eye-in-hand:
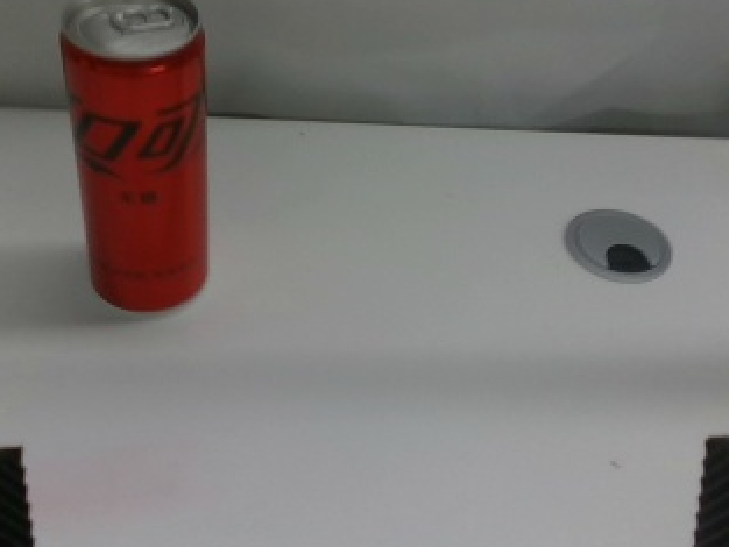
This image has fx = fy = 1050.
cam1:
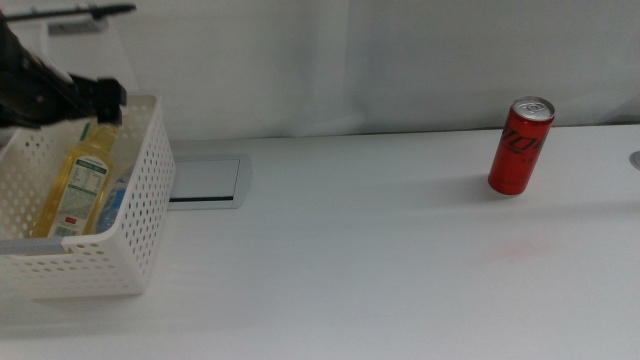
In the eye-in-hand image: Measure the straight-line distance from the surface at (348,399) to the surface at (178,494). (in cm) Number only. 8.9
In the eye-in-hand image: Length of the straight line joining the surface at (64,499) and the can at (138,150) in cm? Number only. 14.3
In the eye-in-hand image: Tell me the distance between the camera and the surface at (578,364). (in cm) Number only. 50.5
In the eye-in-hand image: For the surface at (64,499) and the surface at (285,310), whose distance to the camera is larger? surface at (285,310)
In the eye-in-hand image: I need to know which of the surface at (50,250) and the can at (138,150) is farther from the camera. surface at (50,250)
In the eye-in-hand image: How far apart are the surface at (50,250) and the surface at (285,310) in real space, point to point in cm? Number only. 12.5
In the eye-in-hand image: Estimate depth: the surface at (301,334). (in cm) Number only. 49.8
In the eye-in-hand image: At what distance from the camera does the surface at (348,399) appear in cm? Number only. 47.2
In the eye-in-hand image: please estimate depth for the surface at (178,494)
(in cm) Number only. 42.5
